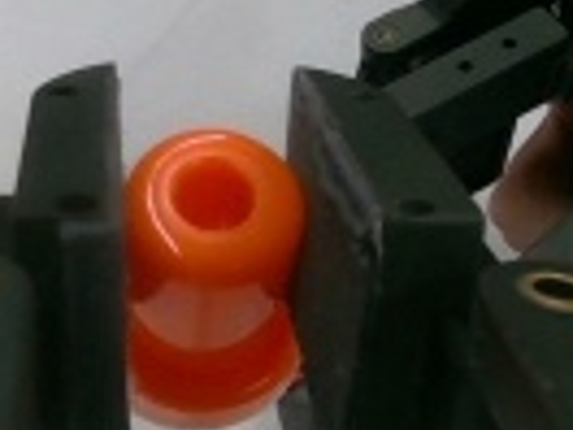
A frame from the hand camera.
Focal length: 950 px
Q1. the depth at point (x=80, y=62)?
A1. 33.2 centimetres.

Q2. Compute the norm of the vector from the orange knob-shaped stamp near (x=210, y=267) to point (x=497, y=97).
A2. 11.2 centimetres.

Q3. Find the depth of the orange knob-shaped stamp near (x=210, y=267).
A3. 9.9 centimetres.

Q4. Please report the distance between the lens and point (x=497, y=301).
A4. 7.7 centimetres.

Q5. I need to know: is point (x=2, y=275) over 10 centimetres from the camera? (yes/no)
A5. No.

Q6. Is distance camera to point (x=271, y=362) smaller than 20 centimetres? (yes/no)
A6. Yes.

